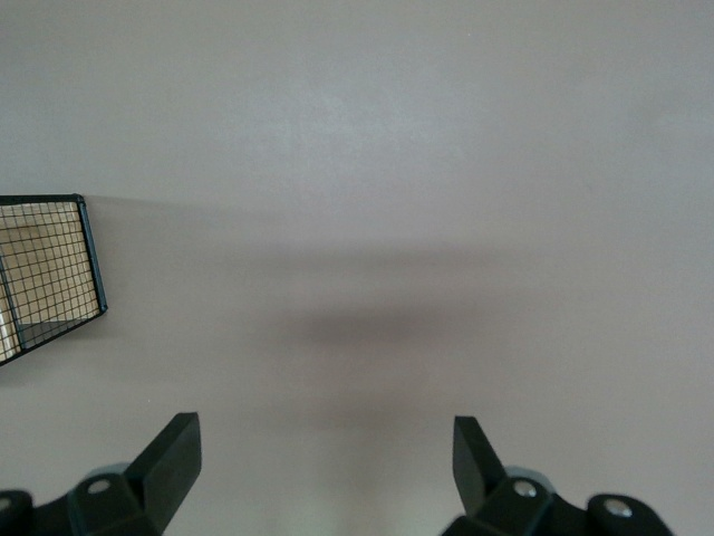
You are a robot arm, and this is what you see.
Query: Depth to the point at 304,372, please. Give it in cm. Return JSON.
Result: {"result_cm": 59.7}
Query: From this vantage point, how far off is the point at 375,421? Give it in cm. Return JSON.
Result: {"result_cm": 61.3}
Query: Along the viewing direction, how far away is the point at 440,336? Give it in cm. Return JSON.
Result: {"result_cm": 58.9}
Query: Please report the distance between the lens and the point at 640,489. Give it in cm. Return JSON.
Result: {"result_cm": 63.8}
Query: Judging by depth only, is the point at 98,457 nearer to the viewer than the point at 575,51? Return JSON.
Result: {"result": false}
